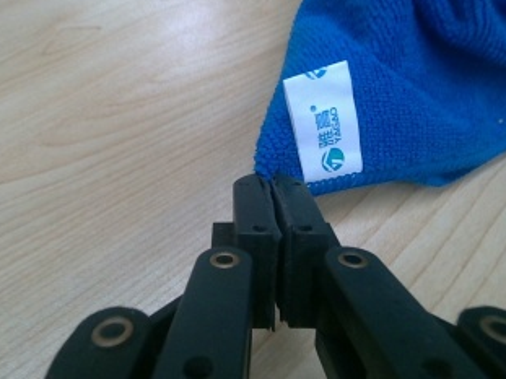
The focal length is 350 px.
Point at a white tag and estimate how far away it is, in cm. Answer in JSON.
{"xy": [319, 93], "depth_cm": 12.5}
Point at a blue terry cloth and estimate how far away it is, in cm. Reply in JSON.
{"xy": [472, 64], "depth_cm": 14.3}
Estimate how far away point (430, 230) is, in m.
0.13
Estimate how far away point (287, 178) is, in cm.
10.7
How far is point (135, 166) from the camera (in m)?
0.14
